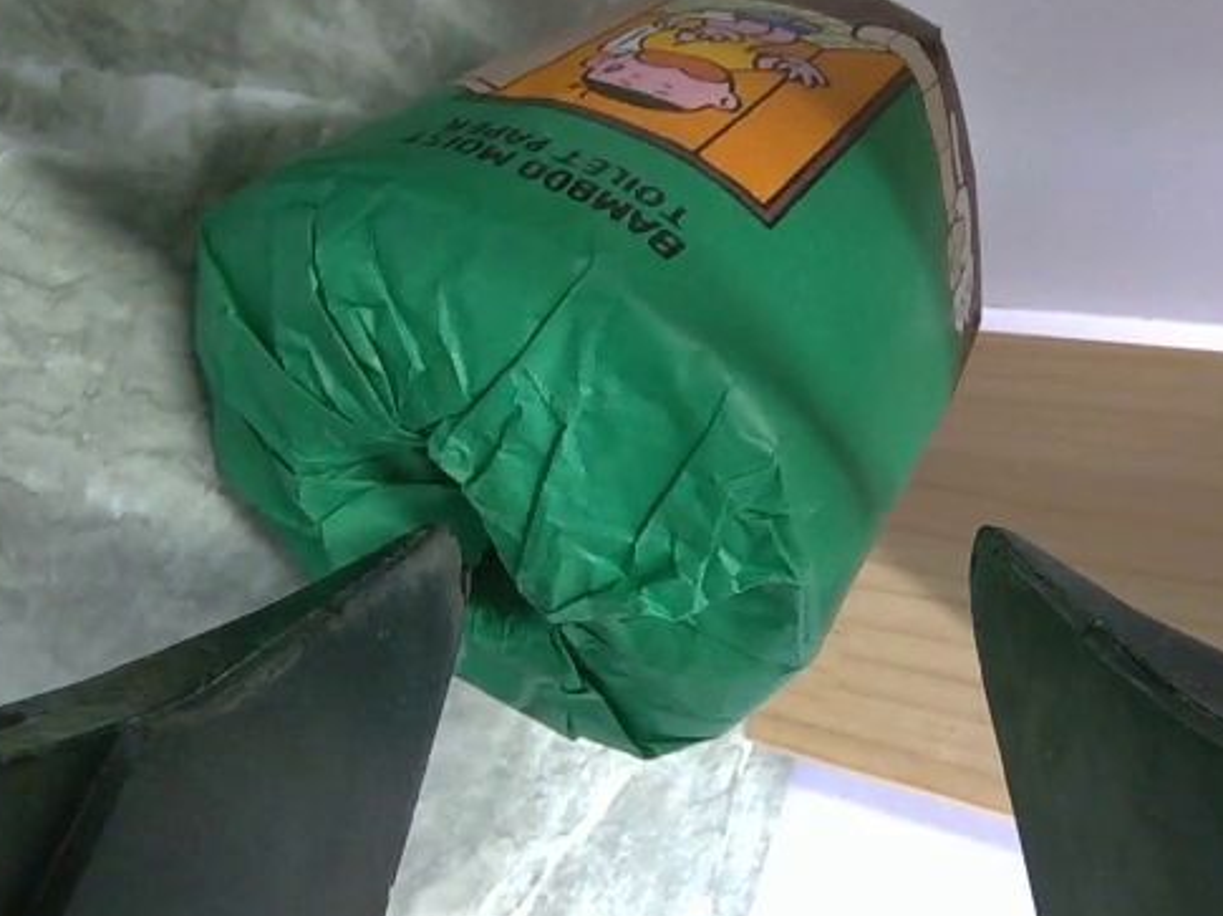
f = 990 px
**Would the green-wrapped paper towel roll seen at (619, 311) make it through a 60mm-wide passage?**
no

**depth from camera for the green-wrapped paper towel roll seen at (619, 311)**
~12.0cm

